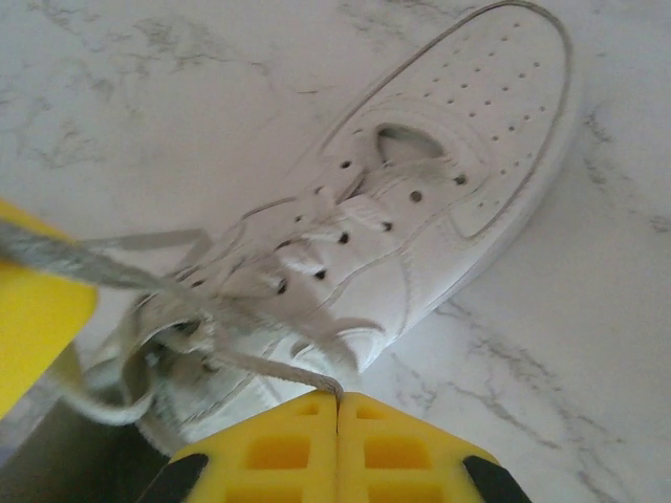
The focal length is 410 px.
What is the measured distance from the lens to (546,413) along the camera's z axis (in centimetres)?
16.5

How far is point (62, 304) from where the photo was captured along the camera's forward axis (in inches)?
3.09

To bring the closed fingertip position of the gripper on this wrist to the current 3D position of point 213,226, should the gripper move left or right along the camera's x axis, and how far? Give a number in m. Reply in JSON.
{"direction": "left", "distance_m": 0.072}

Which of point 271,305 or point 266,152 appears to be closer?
point 271,305

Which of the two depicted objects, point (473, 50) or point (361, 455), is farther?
point (473, 50)

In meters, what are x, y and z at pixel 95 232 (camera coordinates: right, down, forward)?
(-0.160, -0.015, 0.274)

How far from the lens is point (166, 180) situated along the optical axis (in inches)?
10.28

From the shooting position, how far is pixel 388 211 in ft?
0.422

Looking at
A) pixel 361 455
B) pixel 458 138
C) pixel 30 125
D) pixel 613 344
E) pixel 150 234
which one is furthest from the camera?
pixel 30 125

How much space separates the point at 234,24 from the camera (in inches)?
10.52

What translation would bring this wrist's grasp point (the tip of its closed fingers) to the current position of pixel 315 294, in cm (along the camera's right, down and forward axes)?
(-0.6, -2.5, 2.2)

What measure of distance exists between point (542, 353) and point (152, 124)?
26.6 centimetres

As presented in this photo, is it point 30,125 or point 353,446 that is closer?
point 353,446

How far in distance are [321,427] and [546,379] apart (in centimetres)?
13.1

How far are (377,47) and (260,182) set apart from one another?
99mm

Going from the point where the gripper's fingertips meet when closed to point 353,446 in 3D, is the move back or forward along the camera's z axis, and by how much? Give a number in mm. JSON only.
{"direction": "back", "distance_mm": 26}

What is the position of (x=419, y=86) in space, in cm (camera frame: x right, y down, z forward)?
(3.1, -6.1, 14.9)

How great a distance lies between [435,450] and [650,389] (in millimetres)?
138

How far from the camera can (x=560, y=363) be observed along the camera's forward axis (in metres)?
0.167

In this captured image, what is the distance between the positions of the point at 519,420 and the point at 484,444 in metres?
0.018

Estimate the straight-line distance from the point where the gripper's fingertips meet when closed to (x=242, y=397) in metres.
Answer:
0.032

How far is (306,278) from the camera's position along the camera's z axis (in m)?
0.116

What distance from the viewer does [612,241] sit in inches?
6.65

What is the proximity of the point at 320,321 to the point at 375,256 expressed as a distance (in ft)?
0.089

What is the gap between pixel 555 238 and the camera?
0.177 meters

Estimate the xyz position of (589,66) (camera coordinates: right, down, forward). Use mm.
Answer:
(115, -85, 185)

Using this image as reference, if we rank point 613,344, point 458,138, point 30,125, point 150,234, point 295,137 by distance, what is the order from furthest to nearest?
point 30,125 → point 150,234 → point 295,137 → point 613,344 → point 458,138
